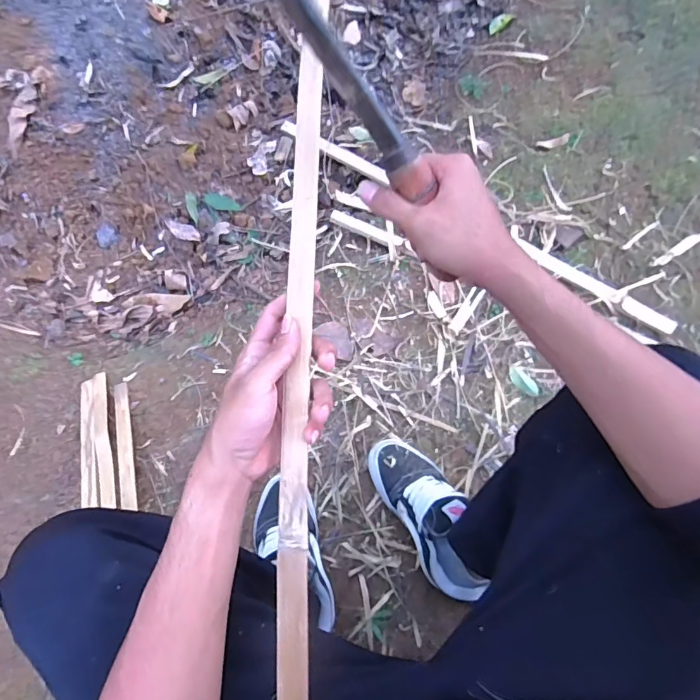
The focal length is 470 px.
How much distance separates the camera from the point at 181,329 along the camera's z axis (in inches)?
37.65

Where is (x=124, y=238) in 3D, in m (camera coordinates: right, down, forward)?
(-0.524, -0.255, 1.051)

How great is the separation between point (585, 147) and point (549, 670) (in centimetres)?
101.2

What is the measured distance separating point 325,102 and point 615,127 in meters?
0.626

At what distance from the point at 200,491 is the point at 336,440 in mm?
518

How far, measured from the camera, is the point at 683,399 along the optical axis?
1.159ft

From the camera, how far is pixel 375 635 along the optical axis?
74.0cm

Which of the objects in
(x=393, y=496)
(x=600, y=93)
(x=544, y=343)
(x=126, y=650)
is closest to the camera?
(x=126, y=650)

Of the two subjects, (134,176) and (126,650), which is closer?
(126,650)

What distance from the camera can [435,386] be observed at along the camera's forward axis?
87.6 cm

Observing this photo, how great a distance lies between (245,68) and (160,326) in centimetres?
67.9

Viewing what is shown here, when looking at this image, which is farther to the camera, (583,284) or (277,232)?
(277,232)

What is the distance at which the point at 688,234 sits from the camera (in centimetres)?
102.0

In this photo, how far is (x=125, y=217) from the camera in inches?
41.22

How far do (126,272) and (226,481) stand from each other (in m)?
0.864

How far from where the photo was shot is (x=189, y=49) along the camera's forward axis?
1.157m

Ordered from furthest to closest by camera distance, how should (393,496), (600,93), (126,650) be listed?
(600,93) → (393,496) → (126,650)

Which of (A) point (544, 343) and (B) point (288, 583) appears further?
(A) point (544, 343)

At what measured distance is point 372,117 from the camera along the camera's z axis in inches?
14.26

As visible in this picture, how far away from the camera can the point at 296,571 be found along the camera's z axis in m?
0.349

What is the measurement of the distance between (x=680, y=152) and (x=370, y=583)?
1.059 m

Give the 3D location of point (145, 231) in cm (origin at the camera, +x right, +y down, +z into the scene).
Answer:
(-46.9, -26.8, 104.2)

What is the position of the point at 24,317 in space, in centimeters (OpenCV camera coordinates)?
(-73.3, -7.2, 99.4)
